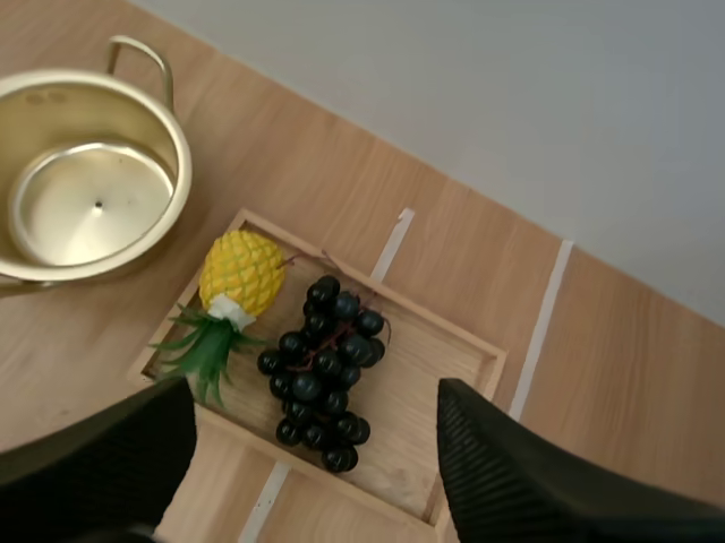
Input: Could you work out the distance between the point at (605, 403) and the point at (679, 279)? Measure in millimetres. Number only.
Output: 147
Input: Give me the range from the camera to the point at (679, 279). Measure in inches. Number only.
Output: 17.1
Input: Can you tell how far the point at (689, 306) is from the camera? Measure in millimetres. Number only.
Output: 462
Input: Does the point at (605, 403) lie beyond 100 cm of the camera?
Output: no
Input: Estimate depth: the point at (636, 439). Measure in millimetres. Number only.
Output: 405
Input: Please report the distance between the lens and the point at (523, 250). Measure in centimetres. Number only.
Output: 44.1
